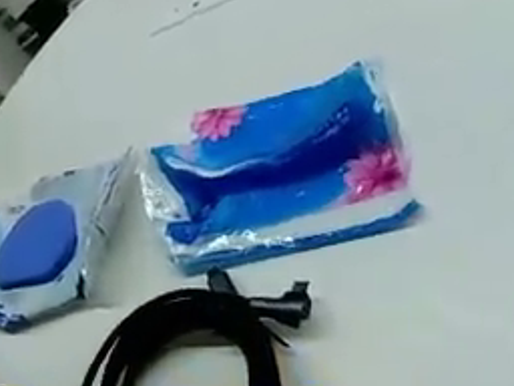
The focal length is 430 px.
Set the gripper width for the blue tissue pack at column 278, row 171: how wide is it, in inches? 5.3
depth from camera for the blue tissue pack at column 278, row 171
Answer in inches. 8.3
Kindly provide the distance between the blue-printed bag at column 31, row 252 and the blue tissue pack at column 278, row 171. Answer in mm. 204
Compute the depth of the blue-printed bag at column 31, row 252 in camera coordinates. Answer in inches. 11.1
